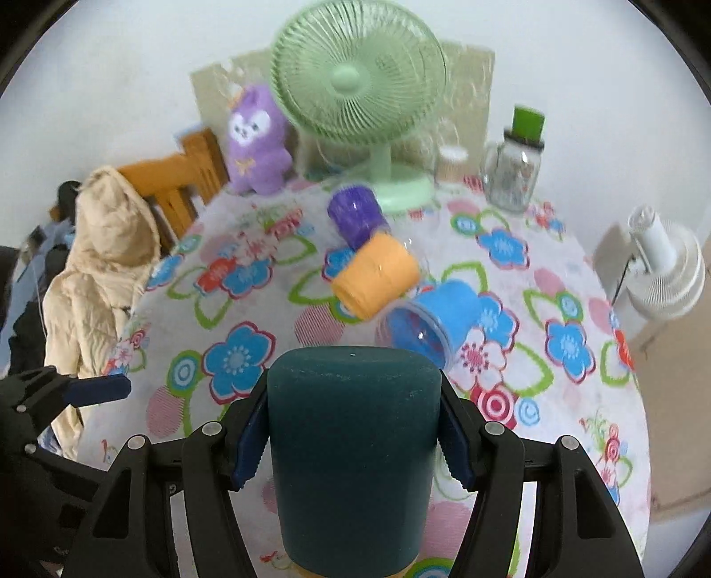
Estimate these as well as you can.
Point column 233, row 501 vs point column 219, row 138: is the first one nearer the camera? (yes/no) -> Yes
what's the real distance point column 219, row 138 to point column 233, row 501
Use cm. -> 65.6 centimeters
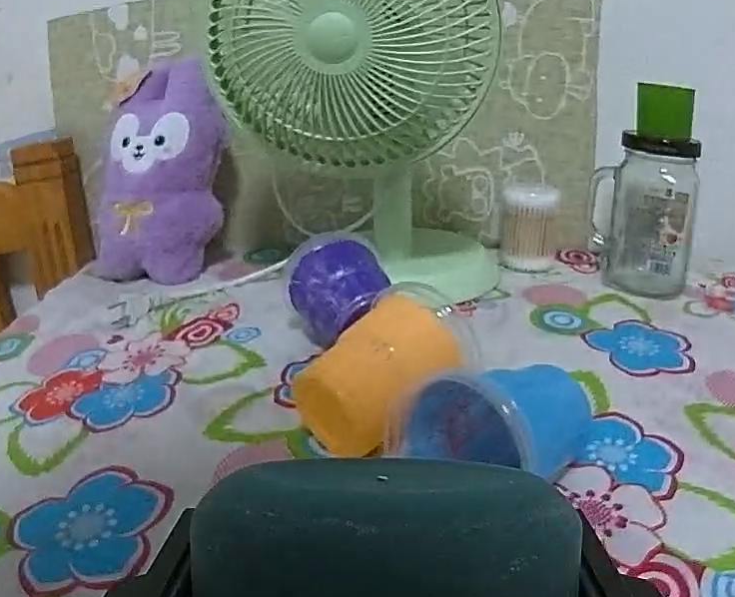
Point column 141, row 535 vs point column 283, row 87: is the first one nearer the camera? (yes/no) -> Yes
what's the real distance point column 283, row 87 to point column 672, row 518
Use cm. -> 36.4 centimeters
